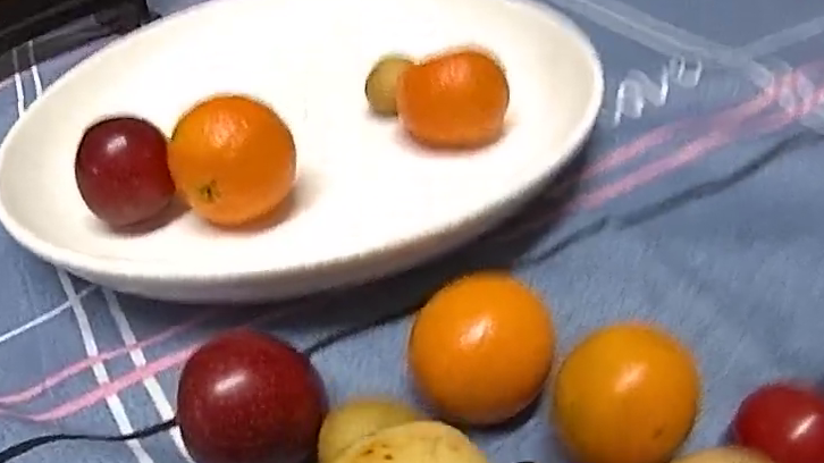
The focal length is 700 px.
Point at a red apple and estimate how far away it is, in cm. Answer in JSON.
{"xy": [247, 397], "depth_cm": 15.8}
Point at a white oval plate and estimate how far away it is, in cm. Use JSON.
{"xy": [380, 203], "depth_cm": 24.8}
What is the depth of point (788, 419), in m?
0.144
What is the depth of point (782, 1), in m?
0.365
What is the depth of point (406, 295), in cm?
21.7
